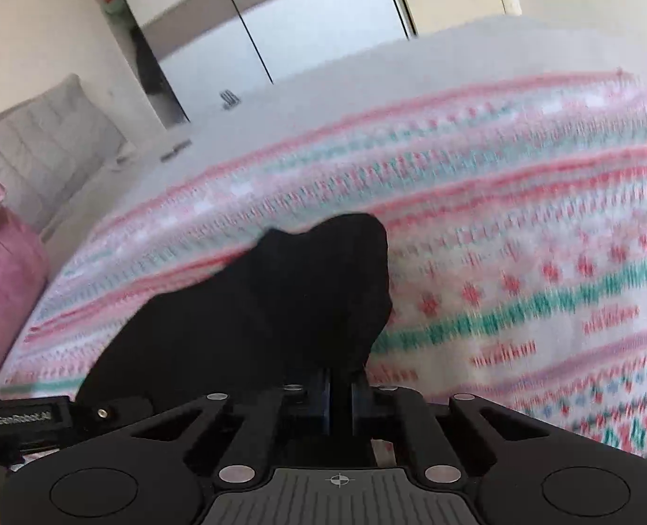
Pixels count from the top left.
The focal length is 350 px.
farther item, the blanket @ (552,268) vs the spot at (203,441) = blanket @ (552,268)
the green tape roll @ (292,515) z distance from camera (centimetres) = Not in frame.
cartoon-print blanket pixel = No cartoon-print blanket in view.
